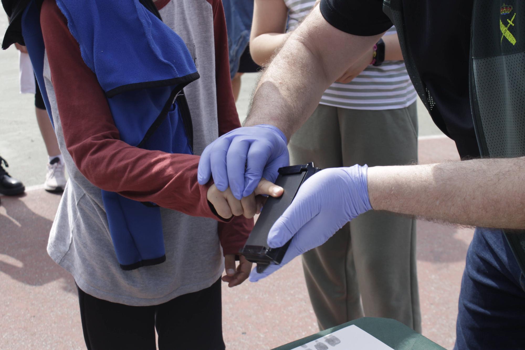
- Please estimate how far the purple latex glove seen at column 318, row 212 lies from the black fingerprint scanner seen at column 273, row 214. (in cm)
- 5.9 centimeters
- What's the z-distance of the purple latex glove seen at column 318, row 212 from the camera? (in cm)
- 88.1 centimeters
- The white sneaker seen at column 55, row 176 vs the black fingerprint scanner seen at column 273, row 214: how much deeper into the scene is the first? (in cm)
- 146.3 centimeters
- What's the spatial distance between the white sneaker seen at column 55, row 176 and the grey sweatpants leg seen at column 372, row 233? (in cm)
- 135.3 centimeters
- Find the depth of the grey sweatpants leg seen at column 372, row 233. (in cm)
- 129.2 centimeters
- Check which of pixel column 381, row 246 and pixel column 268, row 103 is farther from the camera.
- Pixel column 381, row 246
